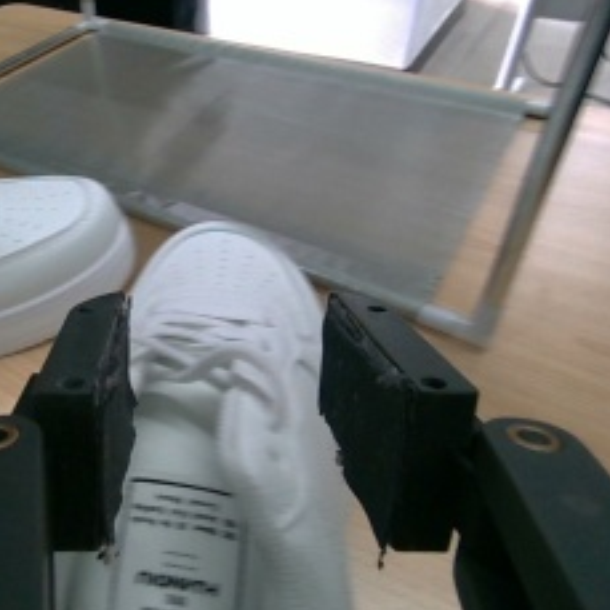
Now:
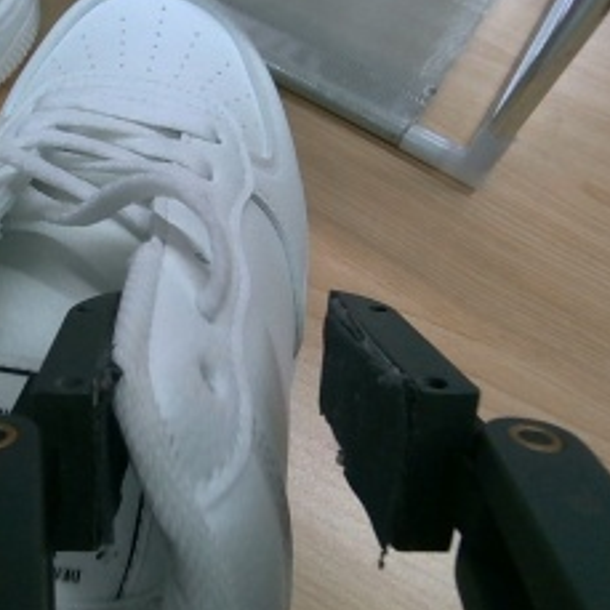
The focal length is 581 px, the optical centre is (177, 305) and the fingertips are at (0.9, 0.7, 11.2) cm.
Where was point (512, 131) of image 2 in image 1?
[501, 302]
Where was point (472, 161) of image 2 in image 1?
[478, 327]
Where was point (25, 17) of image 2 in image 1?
[127, 255]
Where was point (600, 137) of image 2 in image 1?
[585, 301]
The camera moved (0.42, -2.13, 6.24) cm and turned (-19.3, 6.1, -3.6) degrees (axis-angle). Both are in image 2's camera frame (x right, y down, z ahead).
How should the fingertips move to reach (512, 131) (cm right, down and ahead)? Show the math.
Match in image 1: (501, 302)
Lens distortion: small
Corrected for the turn = (501, 302) rotated by (19.3, -6.1, 3.6) degrees = (444, 123)
Parallax in x = 444 - 512 = -68 px
Pixels from centre = 444 - 177 = 267 px
Depth = (focal length × move right - pixels from centre × move ahead) / parallax = (581 × 0.42 - 267 × 6.24) / (-68) = (244.02 - 1666.08) / (-68) = -1422.06 / (-68) = 20.9 cm
Right of the camera = (x - centre x) × depth / focal length = (512 - 177) × 20.9 / 581 = 12.1 cm
Down from the camera = (y - centre y) × depth / focal length = (131 - 305) × 20.9 / 581 = -6.3 cm
Offset = (right, down, depth) - fingertips = (12.1, -6.3, 20.9) - (0.9, 0.7, 11.2) = (11.2, -7.0, 9.7) cm
Between the fingers? no
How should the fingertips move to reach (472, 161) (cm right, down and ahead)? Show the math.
Match in image 1: (478, 327)
Lens distortion: small
Corrected for the turn = (478, 327) rotated by (19.3, -6.1, 3.6) degrees = (417, 147)
Parallax in x = 417 - 472 = -55 px
Pixels from centre = 417 - 177 = 240 px
Depth = (focal length × move right - pixels from centre × move ahead) / parallax = (581 × 0.42 - 240 × 6.24) / (-55) = (244.02 - 1497.6) / (-55) = -1253.58 / (-55) = 22.8 cm
Right of the camera = (x - centre x) × depth / focal length = (472 - 177) × 22.8 / 581 = 11.6 cm
Down from the camera = (y - centre y) × depth / focal length = (161 - 305) × 22.8 / 581 = -5.7 cm
Offset = (right, down, depth) - fingertips = (11.6, -5.7, 22.8) - (0.9, 0.7, 11.2) = (10.7, -6.4, 11.6) cm
Between the fingers? no
